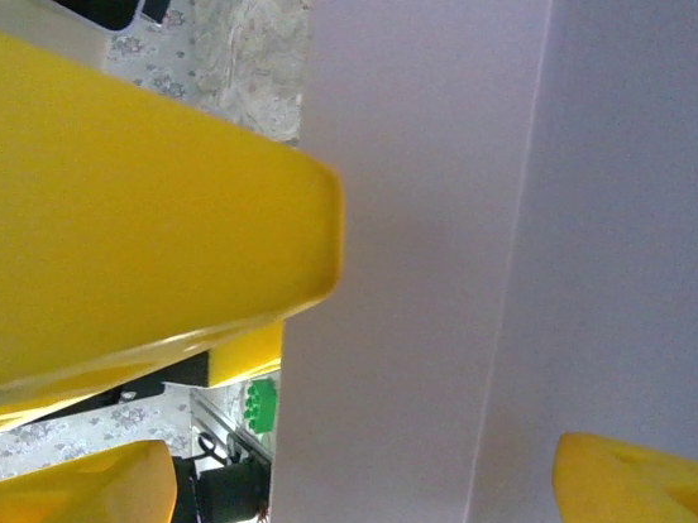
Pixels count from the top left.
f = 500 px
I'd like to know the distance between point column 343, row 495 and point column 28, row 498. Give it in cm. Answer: 5.4
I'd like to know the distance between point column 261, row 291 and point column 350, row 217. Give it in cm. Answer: 4.4
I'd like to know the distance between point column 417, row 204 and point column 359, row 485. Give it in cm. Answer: 5.7
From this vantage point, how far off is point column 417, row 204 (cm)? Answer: 8.8
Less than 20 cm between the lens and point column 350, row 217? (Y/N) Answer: Y.
